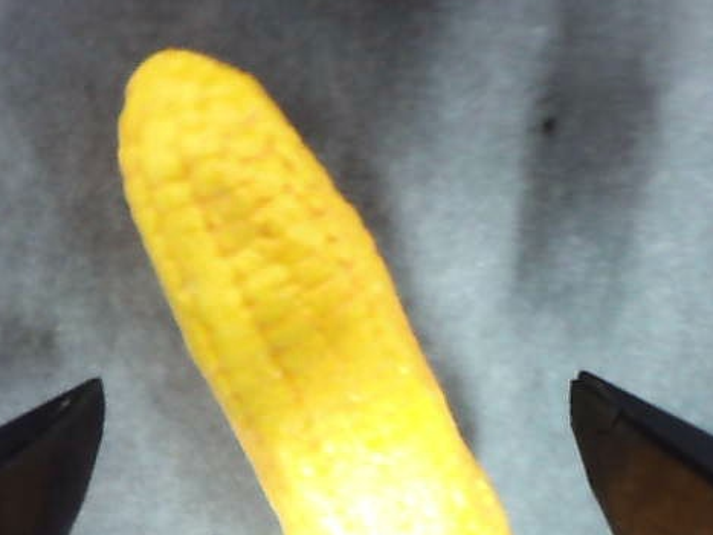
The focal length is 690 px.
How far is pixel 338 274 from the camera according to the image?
0.12m

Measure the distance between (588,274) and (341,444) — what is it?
0.280ft

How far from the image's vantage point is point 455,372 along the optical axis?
168 millimetres

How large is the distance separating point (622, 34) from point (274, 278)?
106mm

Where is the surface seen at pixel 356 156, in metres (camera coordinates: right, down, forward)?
(0.000, -0.024, 0.151)

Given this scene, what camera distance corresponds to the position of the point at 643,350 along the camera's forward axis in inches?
7.16

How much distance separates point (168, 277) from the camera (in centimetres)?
11.7

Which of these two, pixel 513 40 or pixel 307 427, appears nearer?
pixel 307 427

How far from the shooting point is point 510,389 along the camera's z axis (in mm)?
173

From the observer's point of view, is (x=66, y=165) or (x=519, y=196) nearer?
(x=66, y=165)

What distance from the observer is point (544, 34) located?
0.16 meters

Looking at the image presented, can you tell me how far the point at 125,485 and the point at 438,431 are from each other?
0.07 m

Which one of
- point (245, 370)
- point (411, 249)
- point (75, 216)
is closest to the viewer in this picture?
point (245, 370)

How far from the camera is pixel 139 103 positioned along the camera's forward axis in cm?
11.6

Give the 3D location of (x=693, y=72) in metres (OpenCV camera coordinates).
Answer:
(0.082, -0.047, 0.171)

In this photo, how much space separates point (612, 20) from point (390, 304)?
91 mm

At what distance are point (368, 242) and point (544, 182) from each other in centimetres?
5.9

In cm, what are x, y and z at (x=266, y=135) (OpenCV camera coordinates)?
(-1.5, -2.2, 11.5)

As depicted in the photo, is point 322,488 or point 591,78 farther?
point 591,78

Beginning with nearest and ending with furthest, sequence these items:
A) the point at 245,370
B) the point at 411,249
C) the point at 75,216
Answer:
the point at 245,370 < the point at 75,216 < the point at 411,249

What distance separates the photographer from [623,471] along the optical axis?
0.12 metres

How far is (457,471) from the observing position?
0.13m

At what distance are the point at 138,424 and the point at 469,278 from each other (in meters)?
0.08
